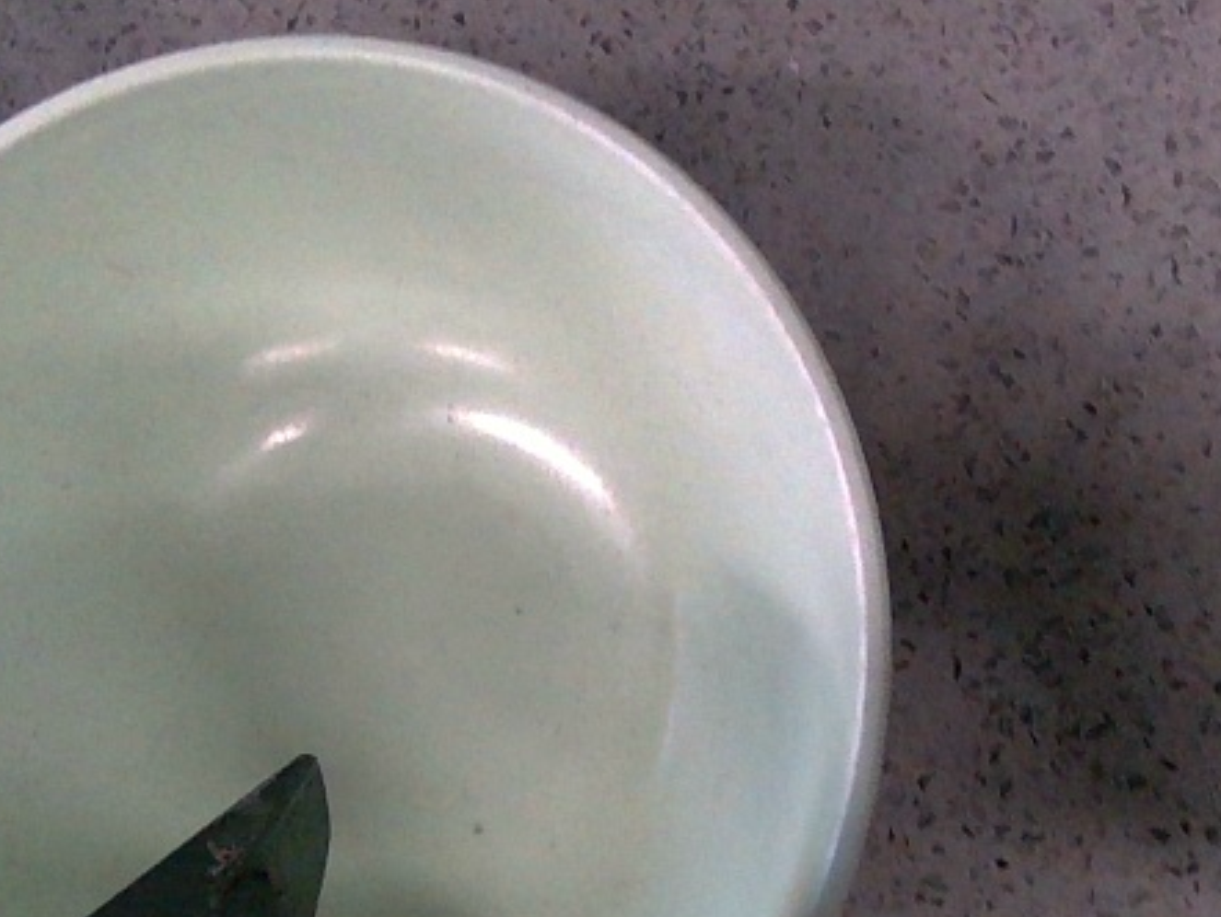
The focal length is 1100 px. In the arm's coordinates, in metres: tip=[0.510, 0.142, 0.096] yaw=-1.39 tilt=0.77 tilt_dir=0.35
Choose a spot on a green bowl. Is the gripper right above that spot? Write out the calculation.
Green bowl: at (302, 396)
Spot straight below the gripper: (759, 788)
Error right in the image: about -0.070 m
Error up in the image: about 0.057 m
Image right, in the arm's axes = (cos(yaw), sin(yaw)) = (cos(-1.39), sin(-1.39)) = (0.180, -0.984)
Image up, in the arm's axes = (-sin(yaw), cos(yaw)) = (0.984, 0.180)
Move = error right * image right + error up * image up = -0.070 * (0.180, -0.984) + 0.057 * (0.984, 0.180) = (0.043, 0.079) m
Goal = tip + move = (0.510, 0.142) + (0.043, 0.079) = (0.553, 0.221) m
Distance to move = sqrt(0.043^2 + 0.079^2) = 0.090 m
Lined up (within 0.02 m)? 0.090 >= 0.02, so no
